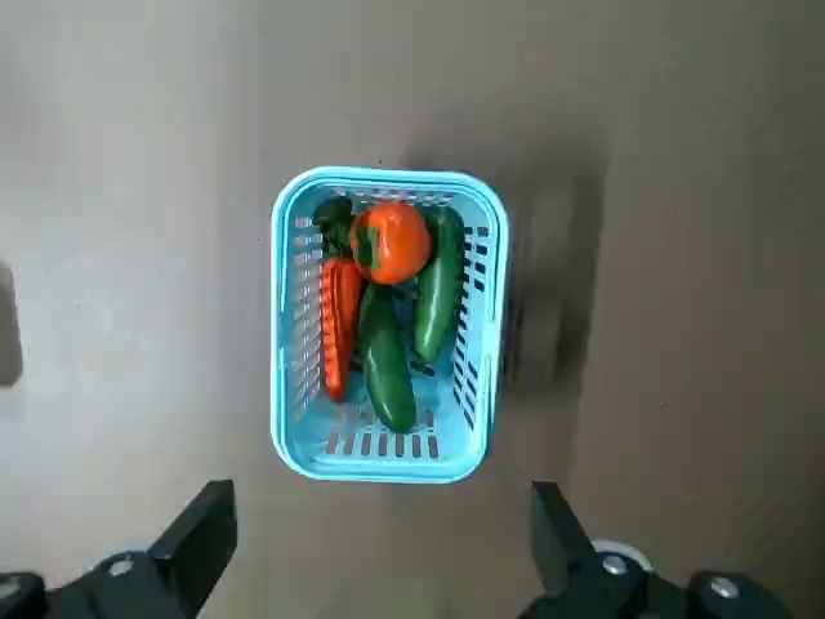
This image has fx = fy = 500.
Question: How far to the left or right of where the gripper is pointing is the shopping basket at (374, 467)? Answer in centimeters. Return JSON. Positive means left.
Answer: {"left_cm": 2.8}

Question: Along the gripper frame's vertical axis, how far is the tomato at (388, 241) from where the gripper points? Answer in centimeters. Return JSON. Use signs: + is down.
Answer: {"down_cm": -8.4}

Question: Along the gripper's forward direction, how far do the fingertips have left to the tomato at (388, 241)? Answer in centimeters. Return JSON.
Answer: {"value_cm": 34.3}

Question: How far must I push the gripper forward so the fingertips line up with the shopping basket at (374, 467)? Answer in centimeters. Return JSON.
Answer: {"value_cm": 28.1}

